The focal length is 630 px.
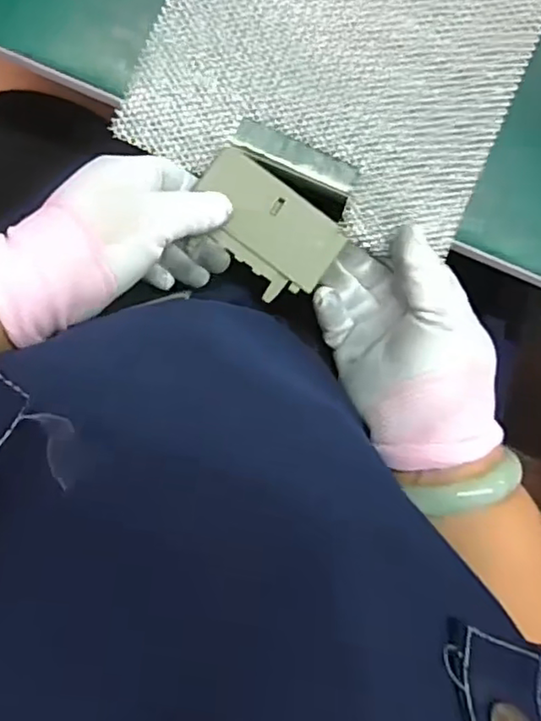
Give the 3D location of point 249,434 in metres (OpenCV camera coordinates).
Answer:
(-0.009, 0.026, 0.251)

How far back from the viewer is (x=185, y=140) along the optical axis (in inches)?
13.04

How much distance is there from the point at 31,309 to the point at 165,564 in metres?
0.144

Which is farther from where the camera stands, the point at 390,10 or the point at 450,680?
the point at 390,10

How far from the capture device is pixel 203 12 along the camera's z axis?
31.6cm

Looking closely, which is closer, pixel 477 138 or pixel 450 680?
pixel 450 680

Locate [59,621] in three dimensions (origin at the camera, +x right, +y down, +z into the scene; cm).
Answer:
(-5.3, 6.3, 16.4)

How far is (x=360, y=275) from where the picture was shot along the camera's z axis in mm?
371

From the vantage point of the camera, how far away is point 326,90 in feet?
1.121

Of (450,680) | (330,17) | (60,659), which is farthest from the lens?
(330,17)

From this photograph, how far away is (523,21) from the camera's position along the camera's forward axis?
35.0cm

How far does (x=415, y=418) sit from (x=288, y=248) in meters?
0.109

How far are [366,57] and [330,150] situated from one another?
0.057 meters

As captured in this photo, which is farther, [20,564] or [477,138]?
[477,138]

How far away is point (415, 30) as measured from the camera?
0.344 metres

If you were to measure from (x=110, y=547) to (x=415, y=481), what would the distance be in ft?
0.674

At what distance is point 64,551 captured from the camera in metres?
0.173

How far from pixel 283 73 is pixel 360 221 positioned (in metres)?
0.094

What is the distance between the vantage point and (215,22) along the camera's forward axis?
1.048 feet

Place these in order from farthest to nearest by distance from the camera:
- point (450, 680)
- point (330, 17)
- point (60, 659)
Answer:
point (330, 17), point (450, 680), point (60, 659)

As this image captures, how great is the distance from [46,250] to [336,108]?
18.1 centimetres

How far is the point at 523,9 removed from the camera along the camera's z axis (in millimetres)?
350

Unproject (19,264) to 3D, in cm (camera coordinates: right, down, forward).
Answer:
(-11.6, -4.5, 27.6)
